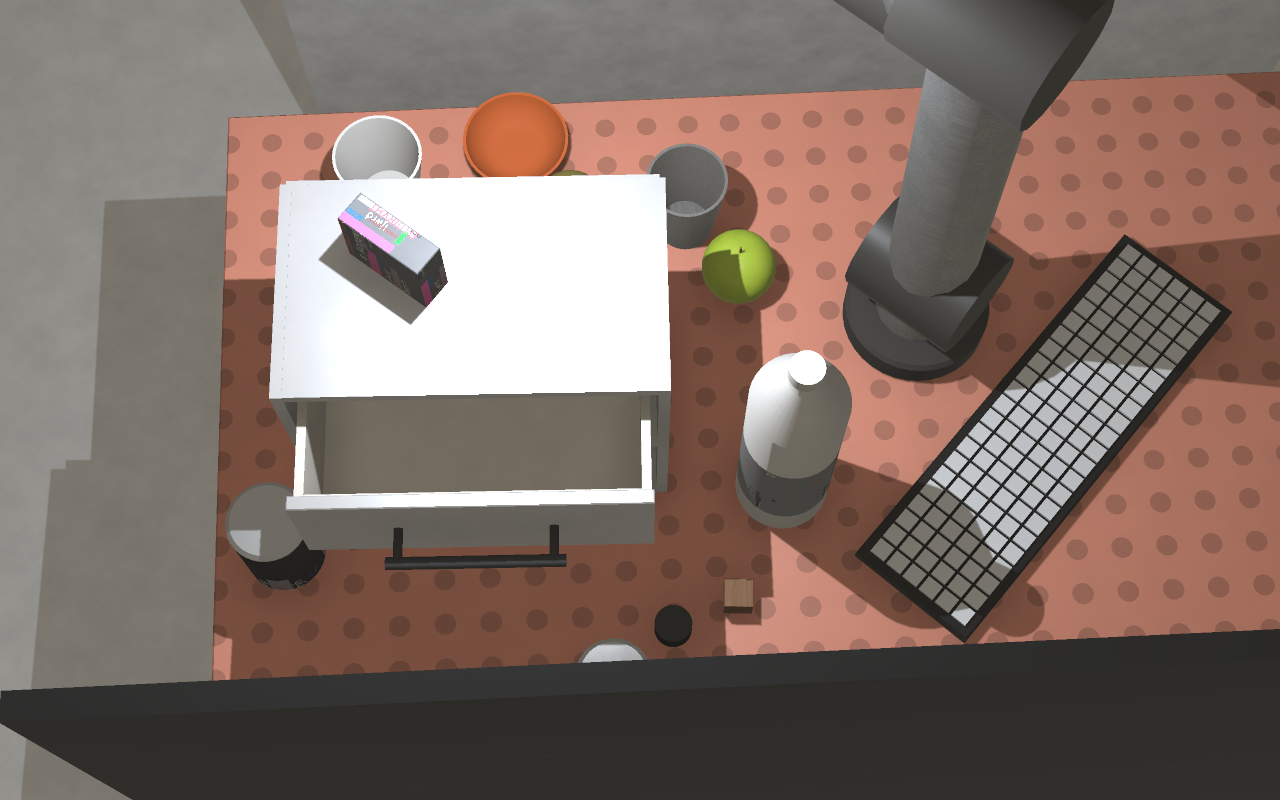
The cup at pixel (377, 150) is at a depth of 1.90 meters.
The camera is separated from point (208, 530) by 2.68 meters.
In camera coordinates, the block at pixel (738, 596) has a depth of 1.75 meters.
